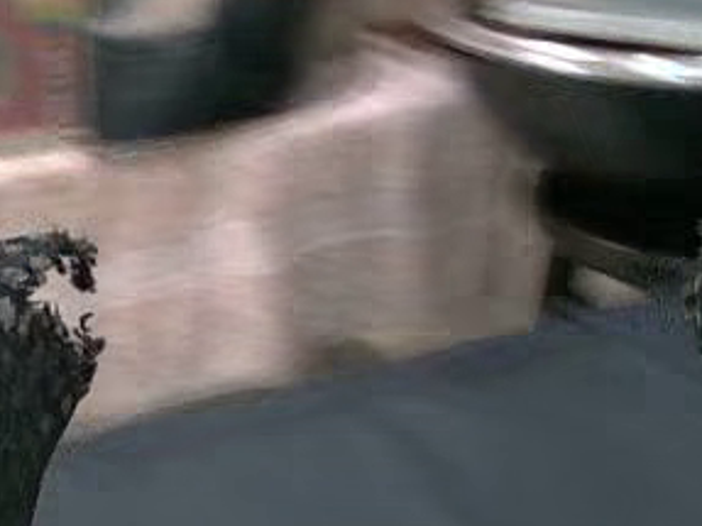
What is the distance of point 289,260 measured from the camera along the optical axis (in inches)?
29.78

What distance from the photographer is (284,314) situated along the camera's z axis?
0.77 metres

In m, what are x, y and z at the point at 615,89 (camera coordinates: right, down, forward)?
(0.137, -0.092, 0.524)

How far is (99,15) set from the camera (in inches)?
25.78

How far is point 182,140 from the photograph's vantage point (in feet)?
2.28

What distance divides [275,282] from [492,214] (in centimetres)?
18.7

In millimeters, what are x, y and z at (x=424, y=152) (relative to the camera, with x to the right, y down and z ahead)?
(55, -86, 770)

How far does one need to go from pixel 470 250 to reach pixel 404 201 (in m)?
0.07

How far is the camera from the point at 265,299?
0.76m

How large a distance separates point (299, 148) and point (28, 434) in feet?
2.15

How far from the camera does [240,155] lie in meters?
0.71

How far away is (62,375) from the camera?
9.0cm

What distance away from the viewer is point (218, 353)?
0.76 metres

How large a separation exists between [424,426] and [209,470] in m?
0.08

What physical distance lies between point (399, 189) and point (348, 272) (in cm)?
7.6

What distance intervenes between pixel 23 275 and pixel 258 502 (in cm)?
25.3

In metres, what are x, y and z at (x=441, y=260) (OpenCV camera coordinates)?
(0.071, -0.003, 0.806)

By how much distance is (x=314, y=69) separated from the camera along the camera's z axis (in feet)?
2.43
